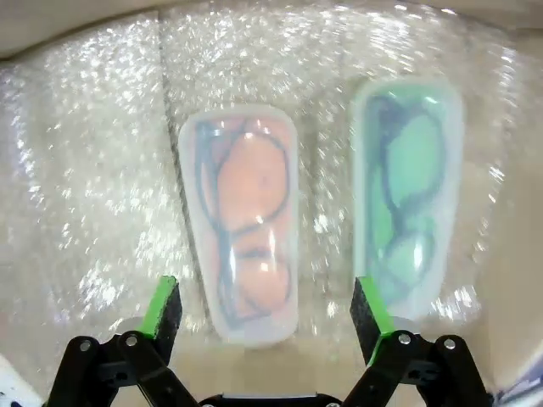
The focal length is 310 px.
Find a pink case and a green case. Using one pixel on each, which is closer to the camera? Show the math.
Pink case: at (247, 246), depth ≈ 19.6 cm
Green case: at (407, 204), depth ≈ 16.0 cm
Depths: 16.0 < 19.6
Answer: green case
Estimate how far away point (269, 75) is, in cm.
15.4
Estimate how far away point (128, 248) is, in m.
0.198
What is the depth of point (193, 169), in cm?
17.5
